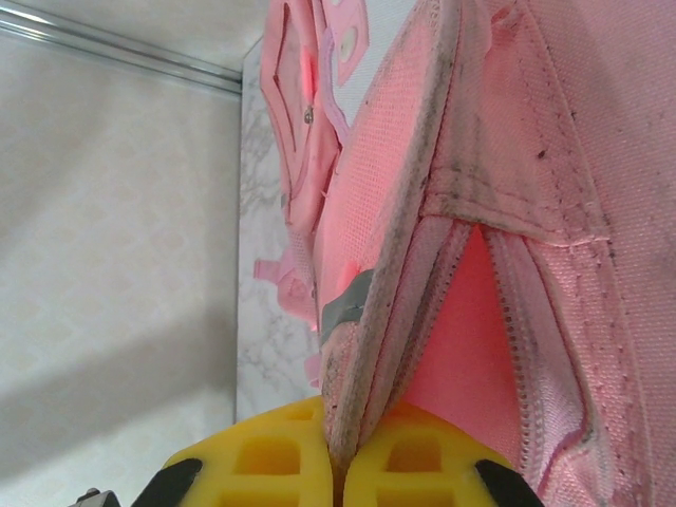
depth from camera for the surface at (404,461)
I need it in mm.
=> 74 millimetres
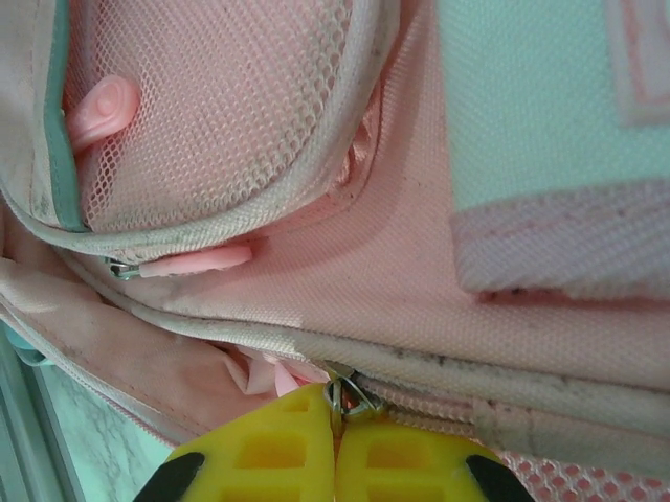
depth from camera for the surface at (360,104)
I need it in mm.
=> 77 millimetres
